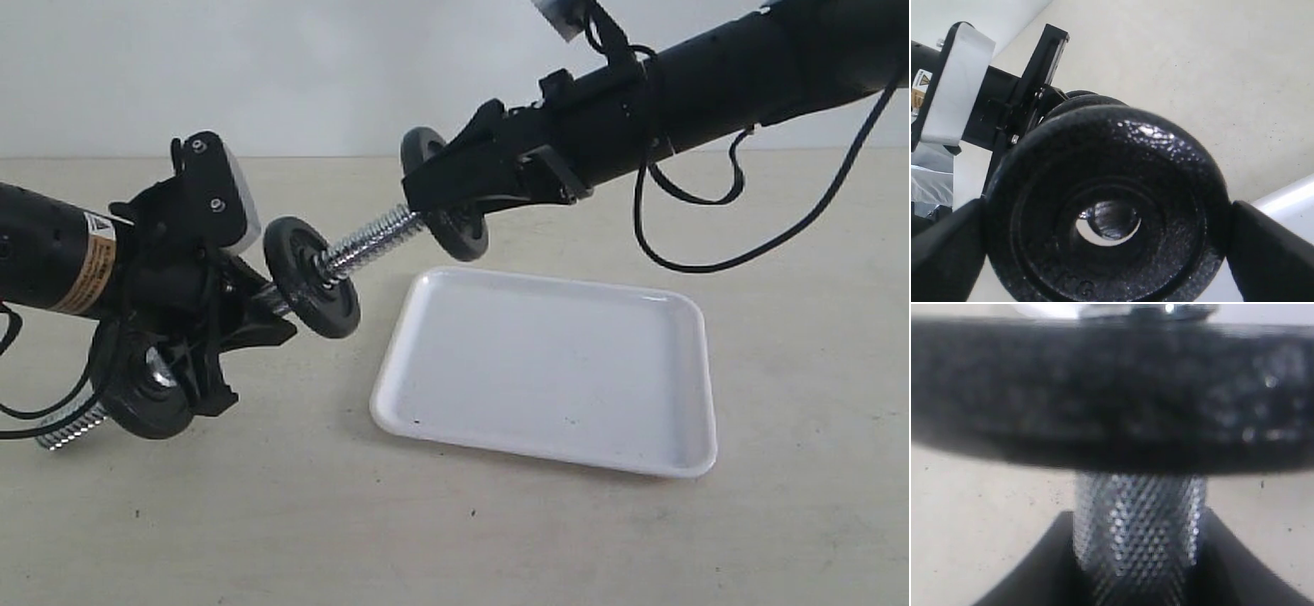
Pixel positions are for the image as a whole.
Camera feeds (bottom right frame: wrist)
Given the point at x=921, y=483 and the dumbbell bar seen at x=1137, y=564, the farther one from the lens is the point at x=921, y=483.
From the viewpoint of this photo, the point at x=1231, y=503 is 211 millimetres away.
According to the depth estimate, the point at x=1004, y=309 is 293 millimetres from the camera.
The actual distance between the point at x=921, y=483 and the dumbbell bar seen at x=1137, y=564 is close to 205 millimetres.
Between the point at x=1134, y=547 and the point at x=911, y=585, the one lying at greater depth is the point at x=911, y=585.
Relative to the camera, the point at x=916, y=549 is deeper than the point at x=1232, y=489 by 46 millimetres.
